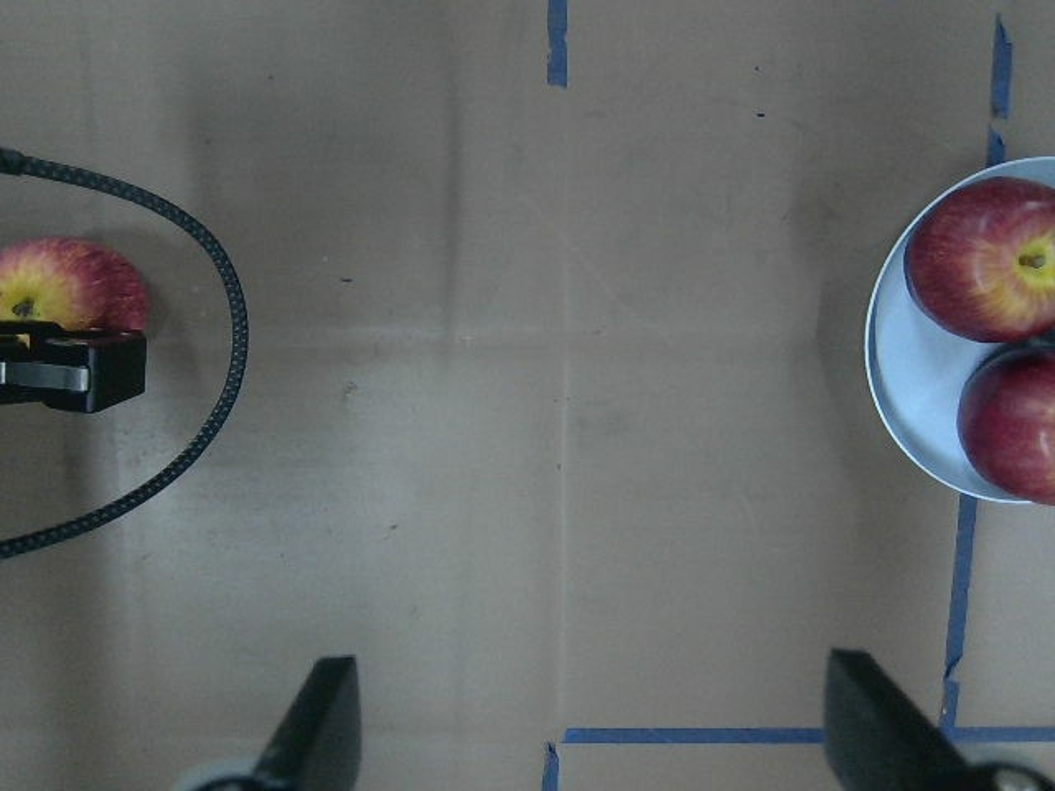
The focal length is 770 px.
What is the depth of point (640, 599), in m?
0.445
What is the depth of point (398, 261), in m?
0.417
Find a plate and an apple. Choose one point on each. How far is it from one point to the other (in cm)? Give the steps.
Plate: pixel (917, 363), depth ≈ 41.4 cm
Apple: pixel (979, 254), depth ≈ 34.5 cm
Difference across the image ≈ 4.7 cm
Depth difference = 41.4 - 34.5 = 6.9 cm
Distance = √(difference across the image² + depth difference²) = √(4.7² + 6.9²) = 8.3 cm
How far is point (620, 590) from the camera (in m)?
0.444
